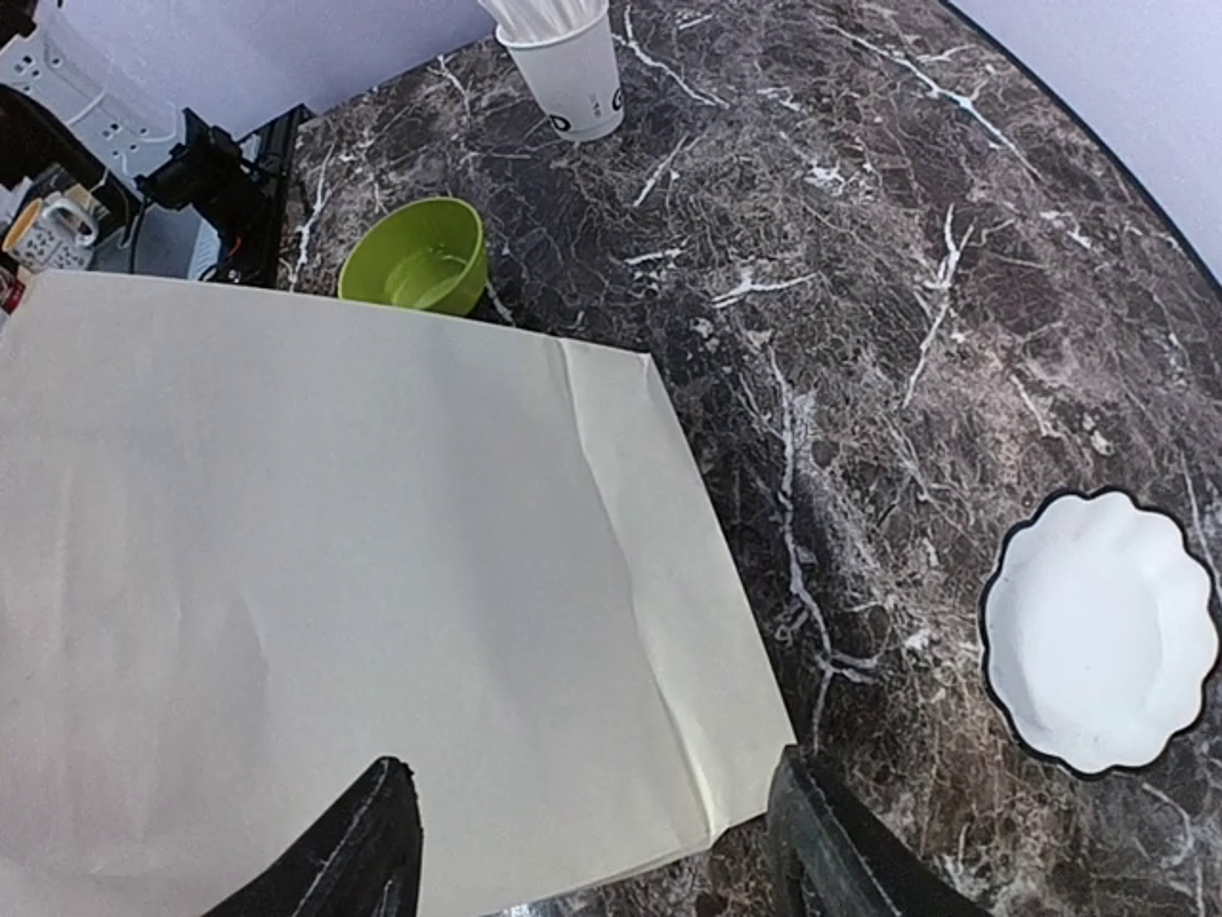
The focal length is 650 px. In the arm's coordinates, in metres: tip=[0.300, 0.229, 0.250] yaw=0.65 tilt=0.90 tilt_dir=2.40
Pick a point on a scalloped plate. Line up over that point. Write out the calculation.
Scalloped plate: pixel (1100, 635)
Spot straight below the gripper: (676, 764)
Offset right in the picture: about 0.217 m
Offset up in the picture: about 0.034 m
Picture right, in the arm's axes = (cos(yaw), sin(yaw)) = (cos(0.65), sin(0.65)) = (0.796, 0.605)
Picture up, in the arm's axes = (-sin(yaw), cos(yaw)) = (-0.605, 0.796)
Move = offset right * picture right + offset up * picture up = 0.217 * (0.796, 0.605) + 0.034 * (-0.605, 0.796) = (0.152, 0.158) m
New position = tip + move = (0.300, 0.229) + (0.152, 0.158) = (0.452, 0.387) m
Length of the move = sqrt(0.152^2 + 0.158^2) = 0.219 m
Lined up already (within 0.02 m)? 0.219 >= 0.02, so no
